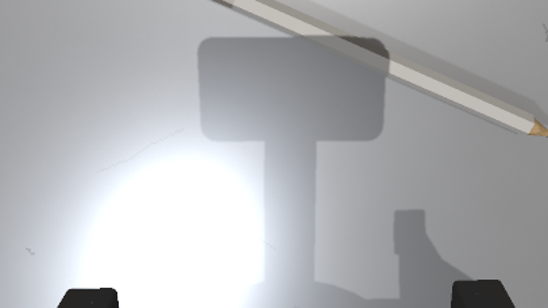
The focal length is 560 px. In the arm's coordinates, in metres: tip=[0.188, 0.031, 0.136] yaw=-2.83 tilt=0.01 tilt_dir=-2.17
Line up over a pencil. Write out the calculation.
Pencil: pixel (334, 39)
Going straight down, the gripper lands at: (288, 153)
Offset right in the picture ≈ 0.013 m
Offset up in the picture ≈ 0.038 m
Picture right, in the arm's axes = (cos(yaw), sin(yaw)) = (cos(-2.83), sin(-2.83)) = (-0.952, -0.307)
Picture up, in the arm's axes = (-sin(yaw), cos(yaw)) = (0.307, -0.952)
Move = offset right * picture right + offset up * picture up = 0.013 * (-0.952, -0.307) + 0.038 * (0.307, -0.952) = (-0.001, -0.040) m
Goal = tip + move = (0.188, 0.031) + (-0.001, -0.040) = (0.187, -0.009) m
Distance to move = sqrt((-0.001)^2 + (-0.040)^2) = 0.040 m
Lined up already (within 0.02 m)? 0.040 >= 0.02, so no
